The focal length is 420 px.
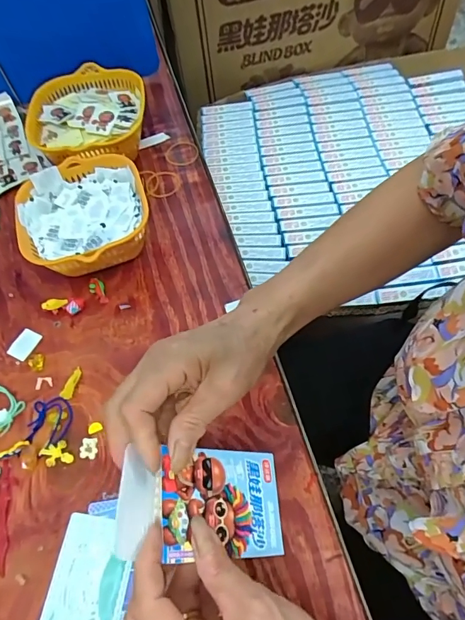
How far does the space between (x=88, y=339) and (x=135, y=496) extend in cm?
22.1

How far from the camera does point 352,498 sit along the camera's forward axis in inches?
15.54

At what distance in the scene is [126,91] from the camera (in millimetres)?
565

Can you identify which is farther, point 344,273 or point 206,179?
point 206,179

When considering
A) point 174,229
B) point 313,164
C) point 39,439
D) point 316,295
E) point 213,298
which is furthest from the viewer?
point 313,164

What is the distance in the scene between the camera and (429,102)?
734 millimetres

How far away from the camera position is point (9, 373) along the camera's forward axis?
43.2cm

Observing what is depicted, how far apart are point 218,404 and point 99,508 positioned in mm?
176

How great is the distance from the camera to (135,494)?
0.263 meters

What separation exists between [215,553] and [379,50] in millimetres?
908

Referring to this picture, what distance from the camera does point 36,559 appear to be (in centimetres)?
34.8

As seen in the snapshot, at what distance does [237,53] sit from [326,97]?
175mm

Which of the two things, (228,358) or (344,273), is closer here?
(228,358)

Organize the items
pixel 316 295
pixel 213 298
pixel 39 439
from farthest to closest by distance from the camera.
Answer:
pixel 213 298
pixel 39 439
pixel 316 295

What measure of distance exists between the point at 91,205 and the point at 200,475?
33.6cm

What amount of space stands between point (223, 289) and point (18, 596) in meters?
0.322

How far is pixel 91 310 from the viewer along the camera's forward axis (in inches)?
18.17

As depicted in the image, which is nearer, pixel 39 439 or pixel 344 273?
pixel 344 273

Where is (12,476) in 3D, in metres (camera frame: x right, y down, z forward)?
(-0.197, 0.149, 0.381)

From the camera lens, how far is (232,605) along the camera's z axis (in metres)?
0.223

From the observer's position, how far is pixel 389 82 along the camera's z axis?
763mm

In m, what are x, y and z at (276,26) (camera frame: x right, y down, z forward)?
(0.076, -0.488, 0.729)

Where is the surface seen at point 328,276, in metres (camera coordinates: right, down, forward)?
(0.073, -0.025, 0.324)
